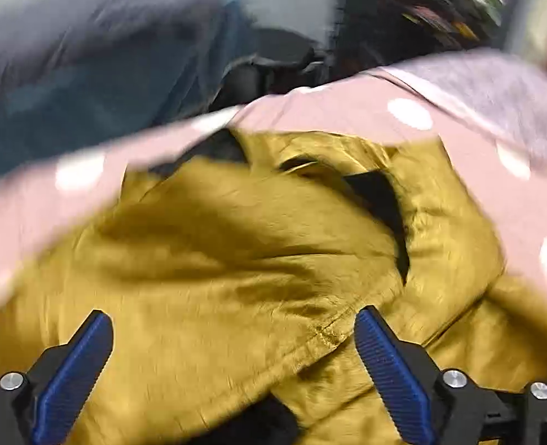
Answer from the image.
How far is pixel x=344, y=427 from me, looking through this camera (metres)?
0.21 m

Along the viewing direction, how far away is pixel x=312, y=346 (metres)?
0.19 m

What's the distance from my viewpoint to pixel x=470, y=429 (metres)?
0.06 m

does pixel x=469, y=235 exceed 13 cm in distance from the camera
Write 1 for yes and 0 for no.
1

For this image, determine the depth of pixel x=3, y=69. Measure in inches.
24 in

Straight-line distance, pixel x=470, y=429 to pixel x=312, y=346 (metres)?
0.14 m

